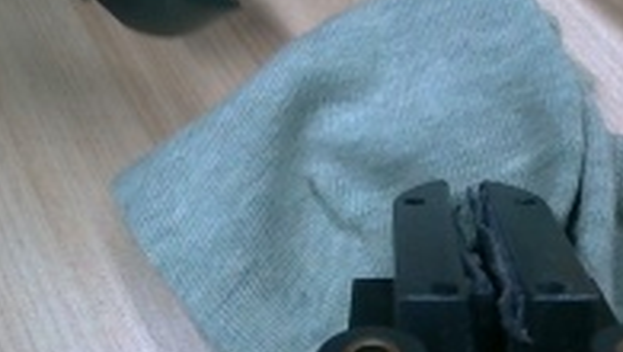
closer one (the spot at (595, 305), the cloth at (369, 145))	The spot at (595, 305)
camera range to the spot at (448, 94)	10.0 centimetres
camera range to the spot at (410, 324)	6.5 centimetres
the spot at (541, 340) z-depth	6.1 centimetres
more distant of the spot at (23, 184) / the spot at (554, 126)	The spot at (23, 184)
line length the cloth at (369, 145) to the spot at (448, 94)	1.4 centimetres
